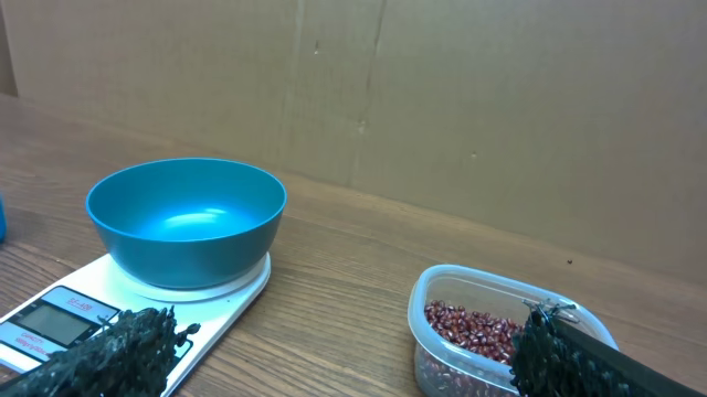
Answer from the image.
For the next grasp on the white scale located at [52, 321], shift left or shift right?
left

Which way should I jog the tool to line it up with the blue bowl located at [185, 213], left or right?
left

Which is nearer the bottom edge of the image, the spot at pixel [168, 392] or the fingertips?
the spot at pixel [168, 392]

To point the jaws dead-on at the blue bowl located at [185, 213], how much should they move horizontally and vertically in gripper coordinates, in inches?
left 7.3 in / down 4.3 in

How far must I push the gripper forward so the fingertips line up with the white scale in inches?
5.4 in

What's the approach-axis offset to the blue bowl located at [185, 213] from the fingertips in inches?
11.0 in

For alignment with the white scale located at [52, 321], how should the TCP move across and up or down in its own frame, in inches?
left 9.2 in / down 5.2 in

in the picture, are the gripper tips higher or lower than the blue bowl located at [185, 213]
lower

